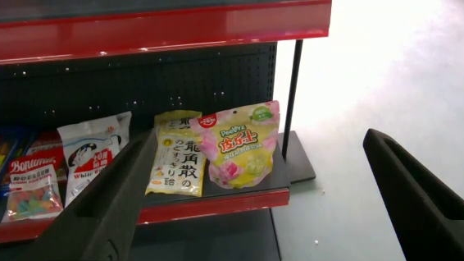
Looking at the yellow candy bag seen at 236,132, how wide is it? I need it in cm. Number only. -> 15.2
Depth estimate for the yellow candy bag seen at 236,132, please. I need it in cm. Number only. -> 53.2
